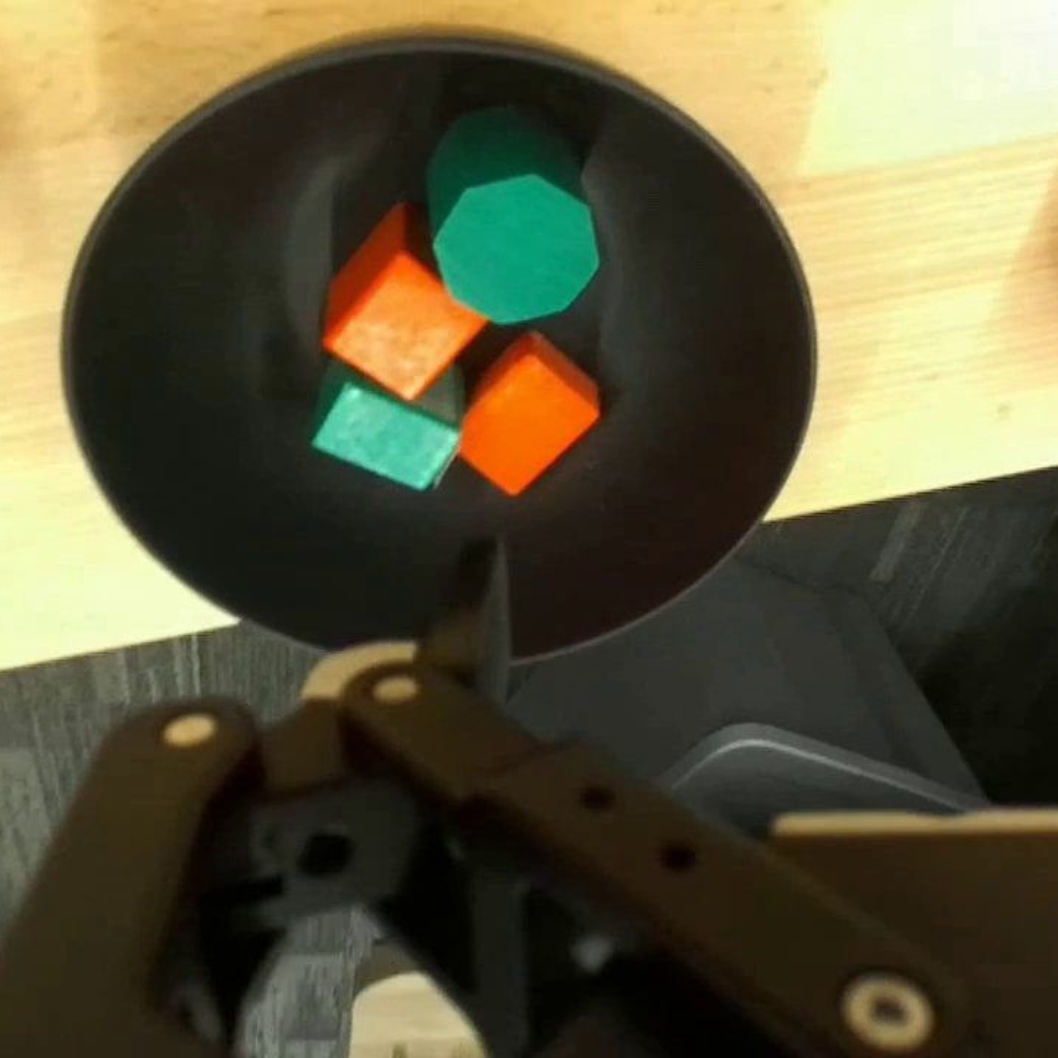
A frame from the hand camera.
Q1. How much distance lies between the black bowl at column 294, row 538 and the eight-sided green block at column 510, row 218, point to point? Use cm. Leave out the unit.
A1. 11.1

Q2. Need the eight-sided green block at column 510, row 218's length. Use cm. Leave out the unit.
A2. 5.1

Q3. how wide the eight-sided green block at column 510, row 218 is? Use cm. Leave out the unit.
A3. 3.5

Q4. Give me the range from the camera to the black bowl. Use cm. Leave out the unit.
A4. 29.8

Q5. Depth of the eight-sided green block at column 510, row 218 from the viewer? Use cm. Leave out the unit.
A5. 24.7

